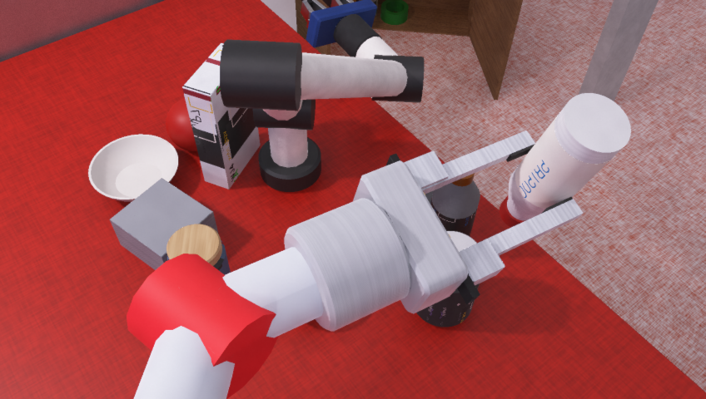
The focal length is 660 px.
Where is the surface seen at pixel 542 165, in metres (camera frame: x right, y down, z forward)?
(0.134, -0.024, 0.465)

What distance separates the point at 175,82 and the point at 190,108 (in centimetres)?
26.5

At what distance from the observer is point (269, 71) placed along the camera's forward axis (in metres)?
0.618

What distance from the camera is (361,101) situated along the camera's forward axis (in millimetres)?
1029

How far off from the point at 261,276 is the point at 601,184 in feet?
6.289

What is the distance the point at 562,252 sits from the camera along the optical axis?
1943 mm

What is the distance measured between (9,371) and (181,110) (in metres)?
0.390

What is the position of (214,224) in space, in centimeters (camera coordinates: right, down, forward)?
(-17.6, 3.1, 83.2)

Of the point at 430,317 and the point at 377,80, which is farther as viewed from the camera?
the point at 377,80

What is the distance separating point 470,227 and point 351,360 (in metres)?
0.218

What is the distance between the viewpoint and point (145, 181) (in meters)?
0.912

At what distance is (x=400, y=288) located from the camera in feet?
1.384

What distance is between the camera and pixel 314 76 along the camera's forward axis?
691mm

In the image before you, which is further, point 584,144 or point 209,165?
point 209,165

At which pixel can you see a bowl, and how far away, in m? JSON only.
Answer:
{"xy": [132, 166], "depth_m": 0.929}

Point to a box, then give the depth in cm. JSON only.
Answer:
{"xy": [157, 221], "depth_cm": 80.4}

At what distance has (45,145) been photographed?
3.138 feet

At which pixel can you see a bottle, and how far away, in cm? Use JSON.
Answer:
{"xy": [566, 156], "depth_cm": 44.0}

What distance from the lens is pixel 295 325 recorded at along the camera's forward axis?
415 millimetres

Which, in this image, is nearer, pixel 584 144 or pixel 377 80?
pixel 584 144
